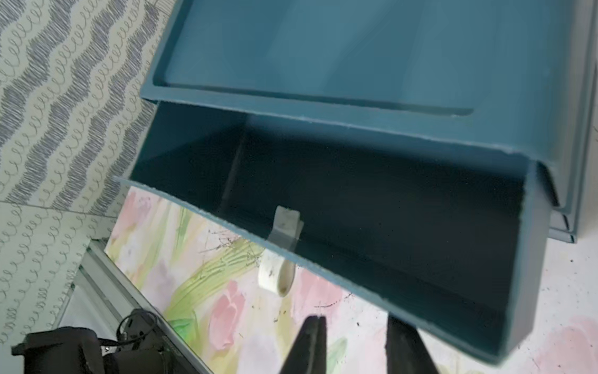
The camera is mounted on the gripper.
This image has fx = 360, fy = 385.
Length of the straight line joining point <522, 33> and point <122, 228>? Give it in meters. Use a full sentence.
The distance of point <522, 33> from point <122, 228> is about 0.665 m.

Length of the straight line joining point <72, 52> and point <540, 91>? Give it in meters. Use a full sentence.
The distance of point <72, 52> from point <540, 91> is about 0.675 m.

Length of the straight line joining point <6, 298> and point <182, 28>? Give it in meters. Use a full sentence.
The distance of point <6, 298> from point <182, 28> is about 0.632 m.

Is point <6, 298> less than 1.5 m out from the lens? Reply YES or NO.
YES

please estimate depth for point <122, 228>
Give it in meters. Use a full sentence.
The z-distance from the camera to point <122, 228> is 0.642 m.

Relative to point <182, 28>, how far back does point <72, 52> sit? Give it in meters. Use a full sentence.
The extra depth of point <72, 52> over point <182, 28> is 0.403 m.

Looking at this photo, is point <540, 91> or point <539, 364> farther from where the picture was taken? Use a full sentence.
In this photo, of point <540, 91> and point <539, 364>, the more distant one is point <539, 364>.

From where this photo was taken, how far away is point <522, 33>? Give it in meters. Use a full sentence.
Point <522, 33> lies at roughly 0.074 m from the camera.

